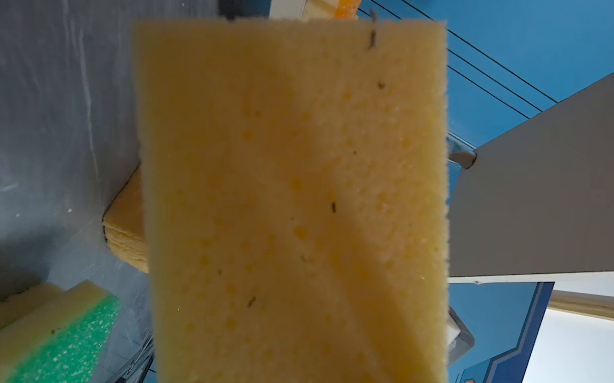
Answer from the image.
Prompt: Which is closer to where the photo was taken from, pixel column 259, row 58 or pixel column 202, row 6?
Response: Pixel column 259, row 58.

Prompt: Which is the closer of the two, pixel column 115, row 244 or pixel column 435, row 57?
Response: Pixel column 435, row 57.

Prompt: Which of pixel column 18, row 227 and pixel column 279, row 334 is at the front, depth-wise?
Response: Pixel column 279, row 334.

Prompt: Compute the depth of pixel column 202, row 148 in camera coordinates.
Response: 7.3 cm.

Prompt: Straight-line distance, pixel column 202, row 6 to pixel column 18, row 227?
Response: 15.8 cm.

Prompt: How far is it from pixel column 115, row 244 over to pixel column 279, row 334?
Response: 19.7 cm.

